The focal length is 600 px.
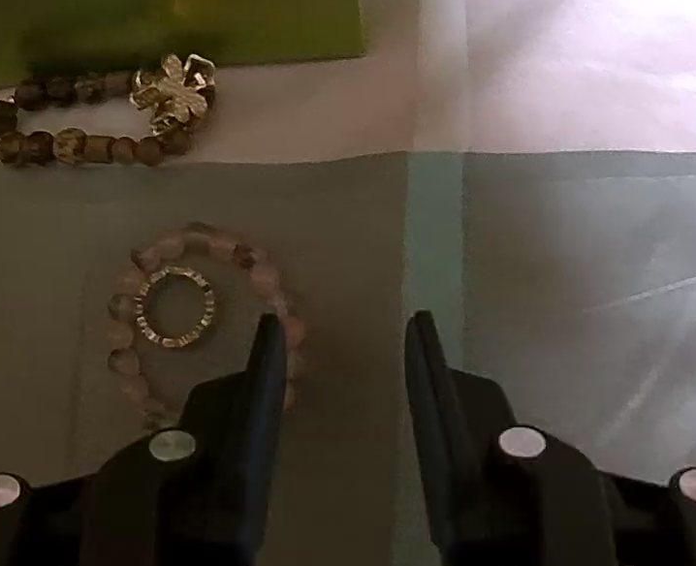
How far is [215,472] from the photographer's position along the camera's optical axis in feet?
0.264

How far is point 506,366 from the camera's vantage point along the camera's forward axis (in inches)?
5.44

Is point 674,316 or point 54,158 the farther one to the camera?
point 54,158

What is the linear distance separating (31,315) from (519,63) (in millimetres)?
159

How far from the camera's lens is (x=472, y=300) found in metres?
0.144

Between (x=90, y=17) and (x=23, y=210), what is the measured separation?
0.202 feet

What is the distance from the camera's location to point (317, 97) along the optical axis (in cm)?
16.4

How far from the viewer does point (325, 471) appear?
13.5 cm

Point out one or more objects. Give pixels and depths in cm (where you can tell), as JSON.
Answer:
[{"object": "brown bead bracelet", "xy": [67, 136]}, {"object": "patterned bedspread", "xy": [649, 130], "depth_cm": 15.2}, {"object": "pink bead bracelet", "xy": [261, 267]}, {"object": "metal ring", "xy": [174, 311]}]

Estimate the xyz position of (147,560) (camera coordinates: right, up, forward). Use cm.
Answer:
(-2.3, -3.3, 6.1)

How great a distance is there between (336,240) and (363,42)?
0.059 metres

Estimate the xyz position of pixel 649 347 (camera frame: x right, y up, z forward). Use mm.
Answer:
(75, -18, 135)

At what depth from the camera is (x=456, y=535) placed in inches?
2.80

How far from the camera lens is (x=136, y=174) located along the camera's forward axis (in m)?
0.162

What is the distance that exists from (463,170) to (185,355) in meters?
0.086

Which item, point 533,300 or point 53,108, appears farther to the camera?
point 53,108

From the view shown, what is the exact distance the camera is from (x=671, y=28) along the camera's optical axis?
0.162 m
